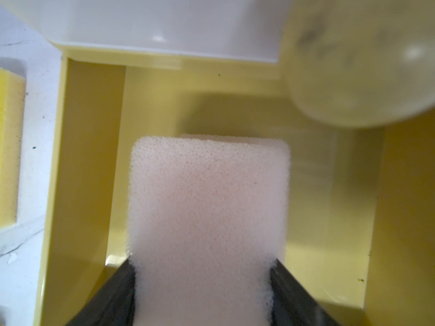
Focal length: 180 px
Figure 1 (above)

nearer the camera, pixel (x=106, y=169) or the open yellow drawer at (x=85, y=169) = open yellow drawer at (x=85, y=169)
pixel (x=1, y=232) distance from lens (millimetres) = 134
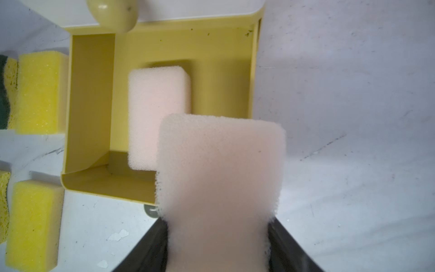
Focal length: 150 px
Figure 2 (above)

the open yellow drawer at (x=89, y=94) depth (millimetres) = 182
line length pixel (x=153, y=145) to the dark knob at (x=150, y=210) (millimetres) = 65
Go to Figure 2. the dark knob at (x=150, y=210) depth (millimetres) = 164
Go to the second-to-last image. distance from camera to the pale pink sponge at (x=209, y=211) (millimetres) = 81
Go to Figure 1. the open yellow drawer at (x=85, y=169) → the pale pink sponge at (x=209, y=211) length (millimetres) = 75
